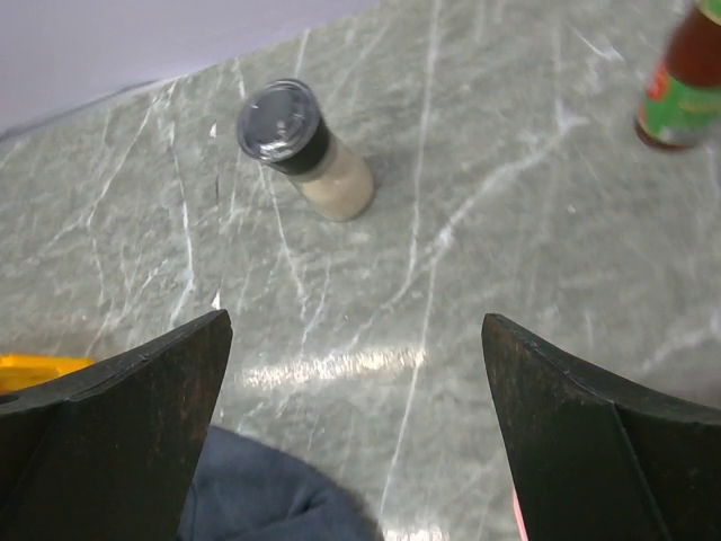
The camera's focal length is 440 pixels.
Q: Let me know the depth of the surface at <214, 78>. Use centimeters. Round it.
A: Depth: 51 cm.
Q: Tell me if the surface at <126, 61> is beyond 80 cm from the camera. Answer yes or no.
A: no
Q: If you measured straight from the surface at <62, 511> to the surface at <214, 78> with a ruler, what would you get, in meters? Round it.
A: About 0.53 m apart.
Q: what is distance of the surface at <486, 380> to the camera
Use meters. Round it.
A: About 0.34 m from the camera.
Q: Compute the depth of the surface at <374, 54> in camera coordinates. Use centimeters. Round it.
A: 45 cm, roughly.
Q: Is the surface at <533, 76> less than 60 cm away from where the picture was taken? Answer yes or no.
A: yes
